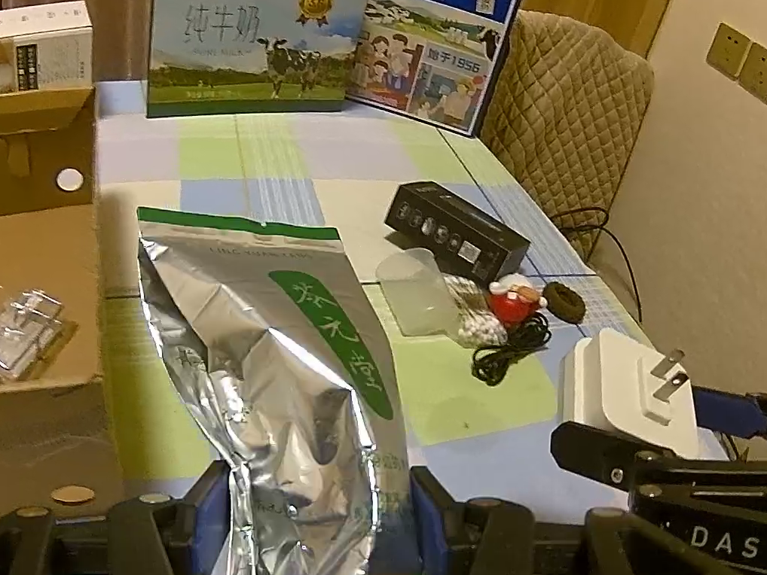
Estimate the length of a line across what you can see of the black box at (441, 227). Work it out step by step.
Real size ≈ 13.3 cm
Opposite edges: (394, 198), (512, 271)
Size in the image = √((512 - 394)² + (271 - 198)²) = 139 px
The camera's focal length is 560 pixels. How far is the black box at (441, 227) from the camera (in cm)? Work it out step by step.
Distance = focal length · real size / size in the image = 560 · 13.3 / 139 = 53.6 cm
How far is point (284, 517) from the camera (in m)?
0.130
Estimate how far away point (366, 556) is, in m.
0.124
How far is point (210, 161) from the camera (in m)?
0.604
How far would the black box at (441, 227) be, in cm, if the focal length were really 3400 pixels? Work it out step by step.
Distance = focal length · real size / size in the image = 3400 · 13.3 / 139 = 325.3 cm
